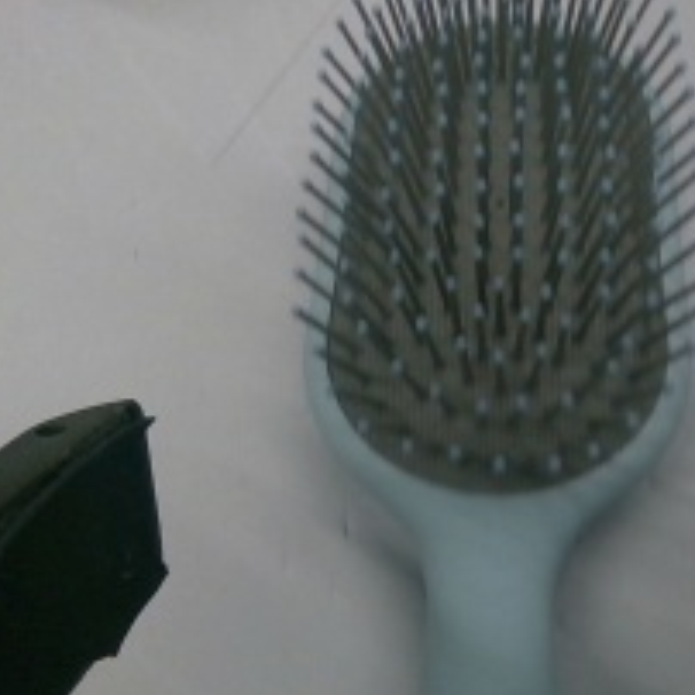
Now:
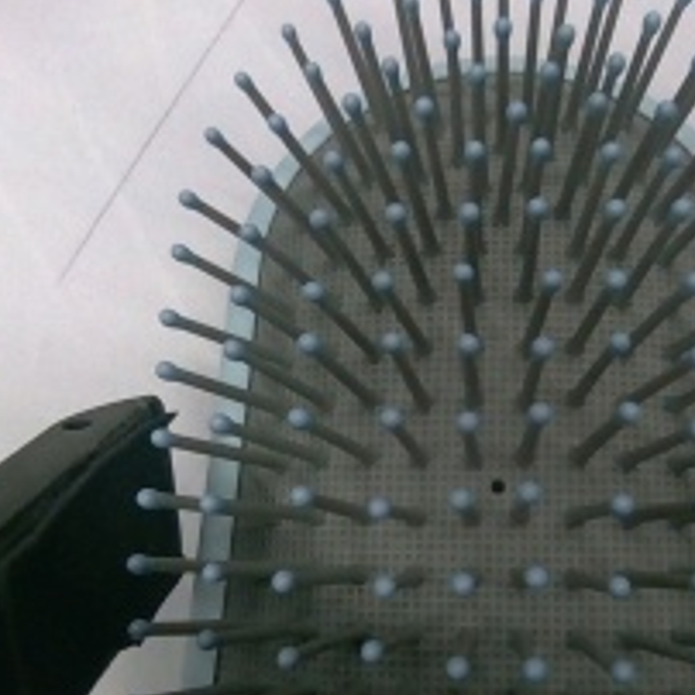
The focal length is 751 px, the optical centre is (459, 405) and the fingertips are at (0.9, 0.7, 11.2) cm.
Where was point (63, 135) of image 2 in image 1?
[217, 84]
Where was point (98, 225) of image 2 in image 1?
[238, 135]
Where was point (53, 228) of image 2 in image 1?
[209, 137]
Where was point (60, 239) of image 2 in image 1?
[214, 142]
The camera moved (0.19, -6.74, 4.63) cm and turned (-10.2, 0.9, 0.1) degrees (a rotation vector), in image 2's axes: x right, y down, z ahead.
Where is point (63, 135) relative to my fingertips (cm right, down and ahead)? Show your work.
Same point in image 1: (217, 84)
Lens distortion: small
Corrected for the turn = (217, 84) rotated by (10.2, -0.9, -0.1) degrees = (178, -91)
Parallax in y = -91 − 135 = -226 px
Pixels from centre = -91 − 405 = -496 px
Depth = (focal length × move down − pixels from centre × move ahead) / parallax = (751 × (-6.74) − (-496) × 4.63) / (-226) = (-5061.74 − (-2296.48)) / (-226) = -2765.26 / (-226) = 12.2 cm
Right of the camera = (x − centre x) × depth / focal length = (63 − 459) × 12.2 / 751 = -6.4 cm
Down from the camera = (y − centre y) × depth / focal length = (135 − 405) × 12.2 / 751 = -4.4 cm
From the fingertips = (right, down, depth) − fingertips = (-6.4, -4.4, 12.2) − (0.9, 0.7, 11.2) = (-7.3, -5.1, 1.0) cm
Is that point where the fingertips would close? no
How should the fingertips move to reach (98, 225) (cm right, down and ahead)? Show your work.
Same point in image 1: (238, 135)
Lens distortion: small
Corrected for the turn = (238, 135) rotated by (10.2, -0.9, -0.1) degrees = (205, -30)
Parallax in y = -30 − 225 = -255 px
Pixels from centre = -30 − 405 = -435 px
Depth = (focal length × move down − pixels from centre × move ahead) / parallax = (751 × (-6.74) − (-435) × 4.63) / (-255) = (-5061.74 − (-2014.05)) / (-255) = -3047.69 / (-255) = 12.0 cm
Right of the camera = (x − centre x) × depth / focal length = (98 − 459) × 12.0 / 751 = -5.8 cm
Down from the camera = (y − centre y) × depth / focal length = (225 − 405) × 12.0 / 751 = -2.9 cm
From the fingertips = (right, down, depth) − fingertips = (-5.8, -2.9, 12.0) − (0.9, 0.7, 11.2) = (-6.7, -3.6, 0.8) cm
Is that point where the fingertips would close? no
